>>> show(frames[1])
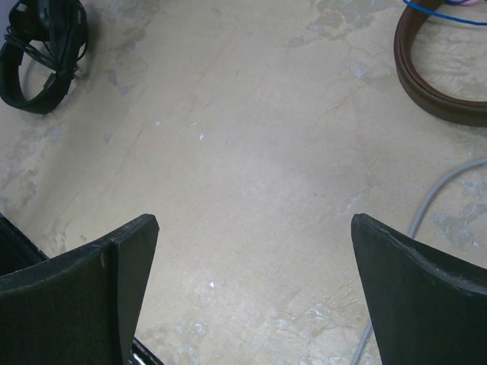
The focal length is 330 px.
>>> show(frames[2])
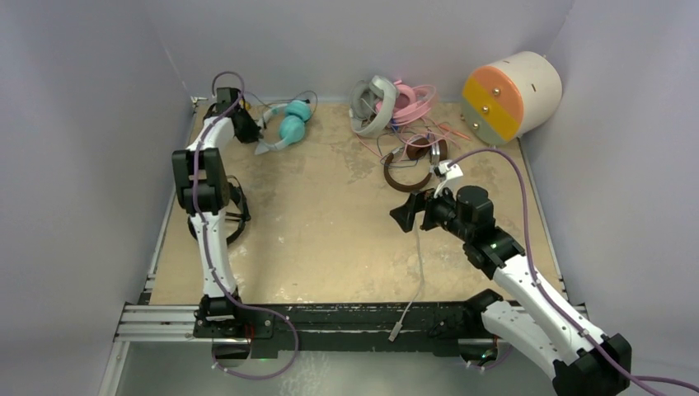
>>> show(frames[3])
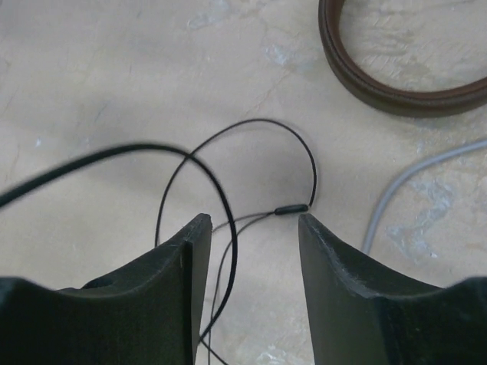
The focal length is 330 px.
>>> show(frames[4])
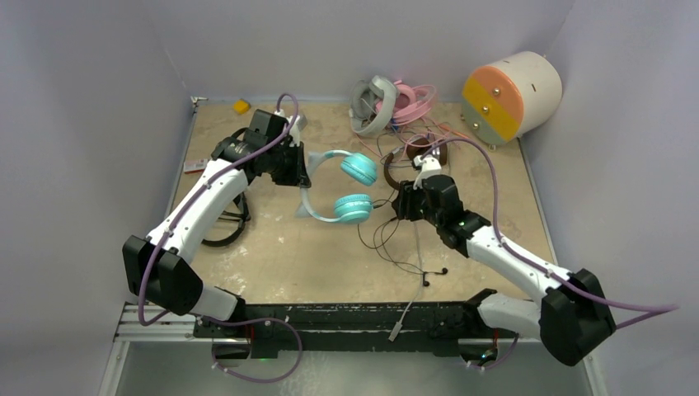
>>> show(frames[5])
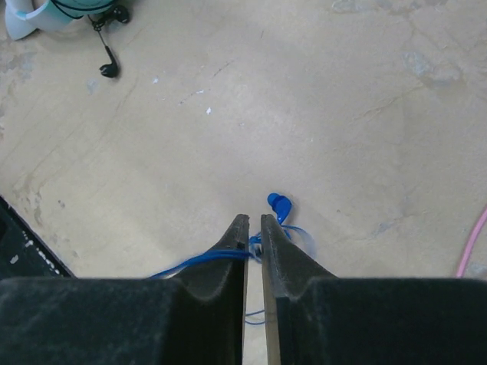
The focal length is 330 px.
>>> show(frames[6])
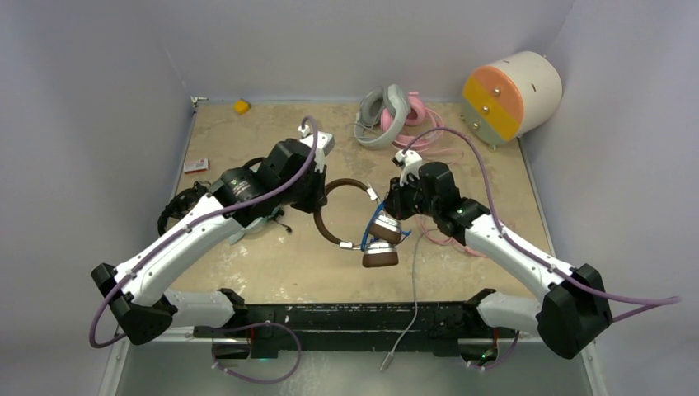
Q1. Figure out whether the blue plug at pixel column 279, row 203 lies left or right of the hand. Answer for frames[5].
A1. Right

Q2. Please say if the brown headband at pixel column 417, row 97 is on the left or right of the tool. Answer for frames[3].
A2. Right

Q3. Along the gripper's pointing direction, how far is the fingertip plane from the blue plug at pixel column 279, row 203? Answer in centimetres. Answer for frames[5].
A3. 8.1 centimeters

